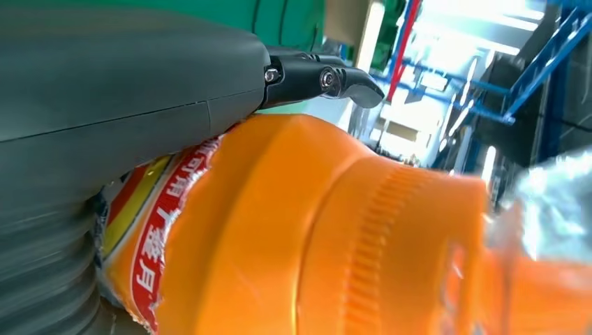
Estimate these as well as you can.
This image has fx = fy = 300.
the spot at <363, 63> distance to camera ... 0.693 m
